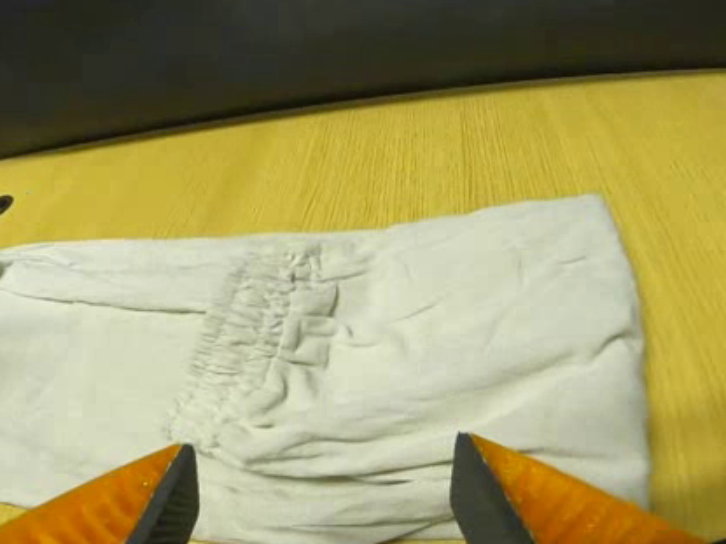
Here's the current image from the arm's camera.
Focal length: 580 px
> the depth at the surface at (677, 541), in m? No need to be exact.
Roughly 0.09 m
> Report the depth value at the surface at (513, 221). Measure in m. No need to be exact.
Roughly 0.33 m
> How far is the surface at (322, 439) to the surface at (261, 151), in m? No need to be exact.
Roughly 0.38 m
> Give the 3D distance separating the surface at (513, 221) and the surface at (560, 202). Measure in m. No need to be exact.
Roughly 0.03 m
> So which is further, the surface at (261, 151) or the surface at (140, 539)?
The surface at (261, 151)
